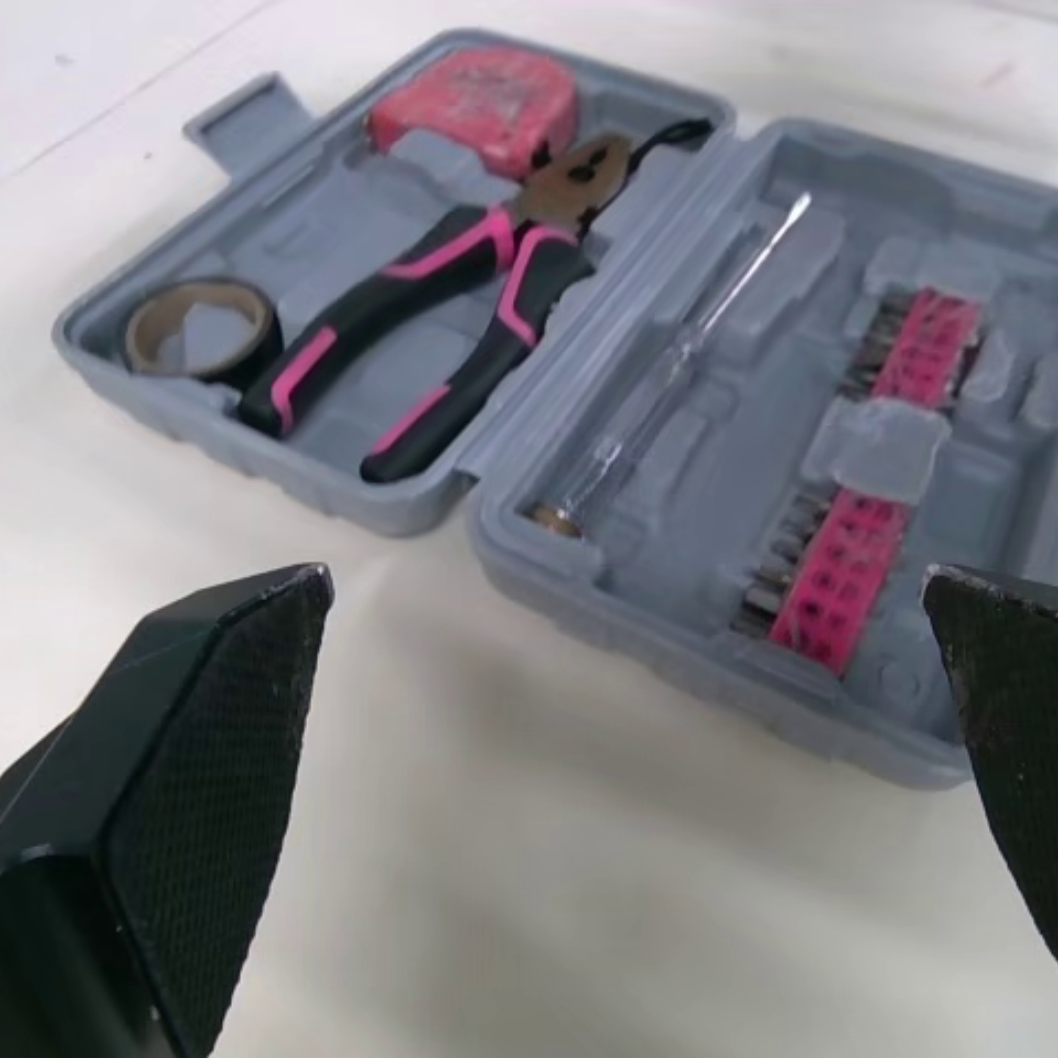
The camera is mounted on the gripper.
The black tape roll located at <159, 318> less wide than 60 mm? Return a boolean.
True

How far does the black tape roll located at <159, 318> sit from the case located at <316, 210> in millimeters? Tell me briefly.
Around 62 mm, point to point.

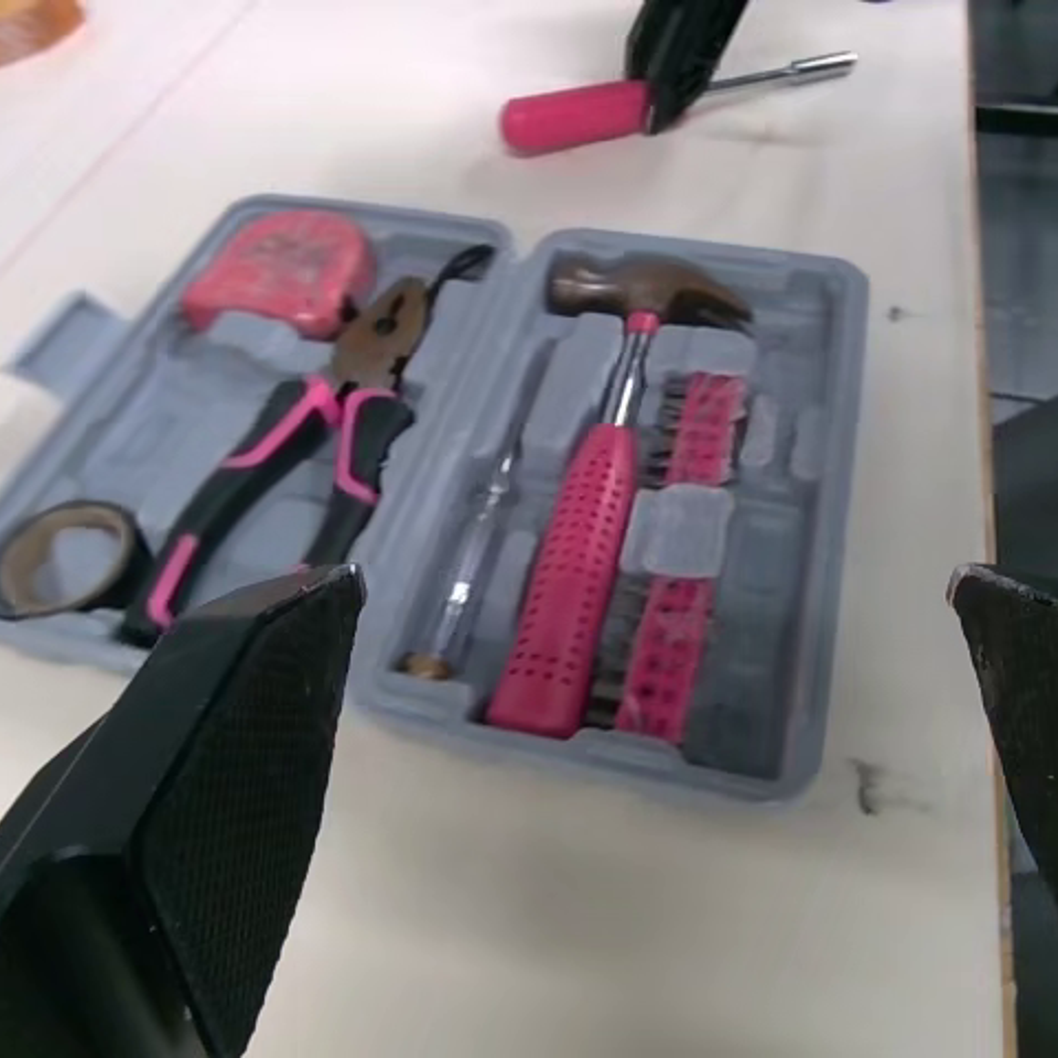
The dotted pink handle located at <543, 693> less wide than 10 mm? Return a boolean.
False

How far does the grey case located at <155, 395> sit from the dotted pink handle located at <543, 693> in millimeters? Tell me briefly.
Around 180 mm, point to point.

